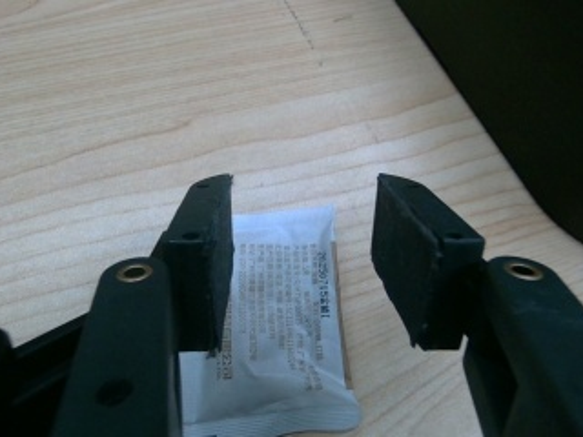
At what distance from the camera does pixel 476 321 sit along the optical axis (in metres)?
0.076

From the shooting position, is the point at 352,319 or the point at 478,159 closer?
the point at 352,319

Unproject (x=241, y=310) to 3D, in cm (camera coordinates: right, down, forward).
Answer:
(-1.5, 2.7, 11.6)

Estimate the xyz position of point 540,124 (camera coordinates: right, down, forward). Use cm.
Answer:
(8.8, -3.3, 14.2)

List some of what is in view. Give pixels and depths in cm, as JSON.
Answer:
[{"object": "white printed sachet", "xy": [283, 308], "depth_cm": 11.9}]

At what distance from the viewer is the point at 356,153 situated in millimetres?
155

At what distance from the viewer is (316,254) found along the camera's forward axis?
0.415ft

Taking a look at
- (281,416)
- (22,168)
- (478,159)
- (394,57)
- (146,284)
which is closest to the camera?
(146,284)

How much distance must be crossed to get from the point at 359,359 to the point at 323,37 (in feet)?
0.473

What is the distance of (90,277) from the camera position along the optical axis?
12.0 cm

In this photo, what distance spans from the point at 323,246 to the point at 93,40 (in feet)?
0.449

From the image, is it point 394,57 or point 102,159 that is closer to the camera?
point 102,159

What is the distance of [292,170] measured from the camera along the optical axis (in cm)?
14.8

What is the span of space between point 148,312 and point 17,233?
0.090 m

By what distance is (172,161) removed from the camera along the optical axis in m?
0.144

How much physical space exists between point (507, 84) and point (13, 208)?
182 millimetres

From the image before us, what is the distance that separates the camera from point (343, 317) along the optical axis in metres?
0.123

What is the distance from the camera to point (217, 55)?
17.3 centimetres
